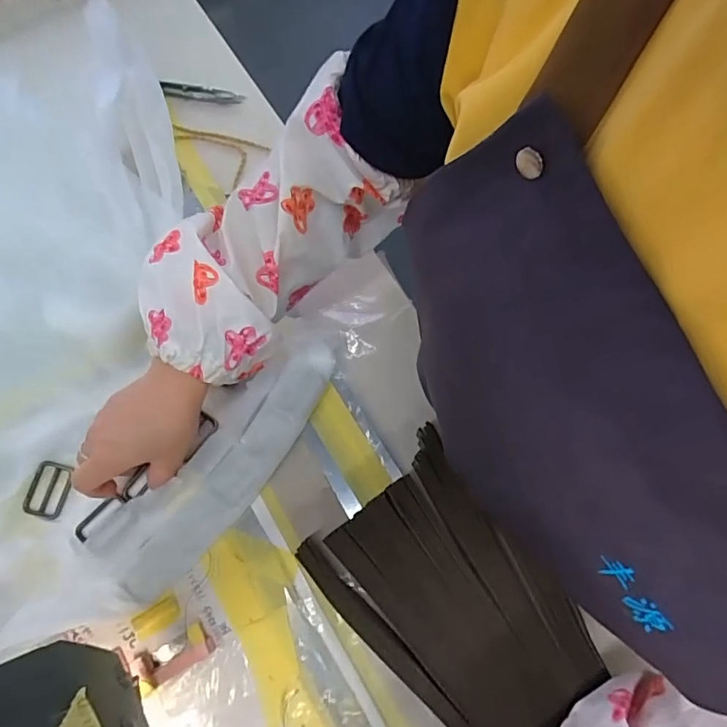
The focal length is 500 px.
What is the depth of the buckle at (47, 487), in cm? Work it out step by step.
Edges: (59, 463), (38, 517)
Physical size ≈ 4.8 cm
Apparent size = √((59 - 38)² + (517 - 463)²) = 58 px
Depth = focal length · physical size / apparent size = 500 · 4.8 / 58 = 41.4 cm
